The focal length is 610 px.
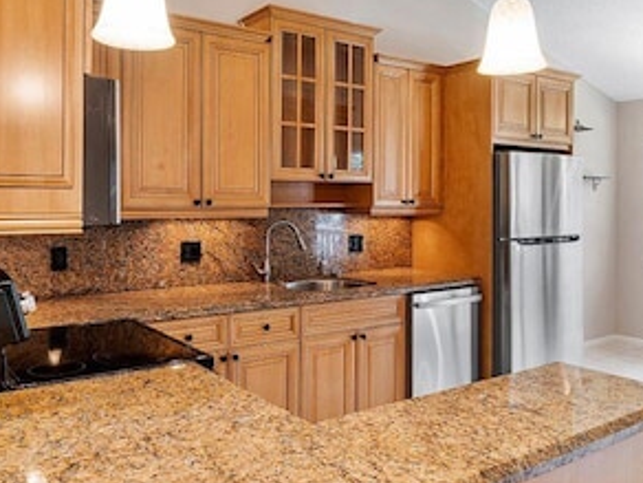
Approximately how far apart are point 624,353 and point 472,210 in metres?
2.82

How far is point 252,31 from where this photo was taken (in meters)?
3.30

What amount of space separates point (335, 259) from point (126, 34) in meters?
2.79

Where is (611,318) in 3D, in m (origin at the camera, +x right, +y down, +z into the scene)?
(2.93, 0.76, 6.31)

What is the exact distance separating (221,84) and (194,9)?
1.91ft

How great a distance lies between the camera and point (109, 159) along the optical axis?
6.08 feet

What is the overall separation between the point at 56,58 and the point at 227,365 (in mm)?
1699

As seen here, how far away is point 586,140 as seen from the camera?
19.5 feet

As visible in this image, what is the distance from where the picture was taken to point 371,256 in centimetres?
432

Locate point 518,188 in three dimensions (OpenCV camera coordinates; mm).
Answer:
(1285, -358, 3985)

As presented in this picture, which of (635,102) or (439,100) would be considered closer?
(439,100)

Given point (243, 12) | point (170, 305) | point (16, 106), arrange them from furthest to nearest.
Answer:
point (243, 12) > point (170, 305) > point (16, 106)

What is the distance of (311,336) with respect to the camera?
3201 mm

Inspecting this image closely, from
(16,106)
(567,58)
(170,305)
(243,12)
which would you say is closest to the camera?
(16,106)

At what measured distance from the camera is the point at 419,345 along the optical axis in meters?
3.69

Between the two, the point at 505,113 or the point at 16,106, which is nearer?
the point at 16,106

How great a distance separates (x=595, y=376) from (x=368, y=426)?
68cm

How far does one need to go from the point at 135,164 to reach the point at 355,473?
7.83ft

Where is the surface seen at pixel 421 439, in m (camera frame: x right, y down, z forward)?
(0.17, 0.33, 1.05)

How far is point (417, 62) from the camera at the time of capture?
13.4ft

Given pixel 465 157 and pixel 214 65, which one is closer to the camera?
pixel 214 65

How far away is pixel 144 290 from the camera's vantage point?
332 cm

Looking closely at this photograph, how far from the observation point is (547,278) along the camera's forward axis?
4.21 meters
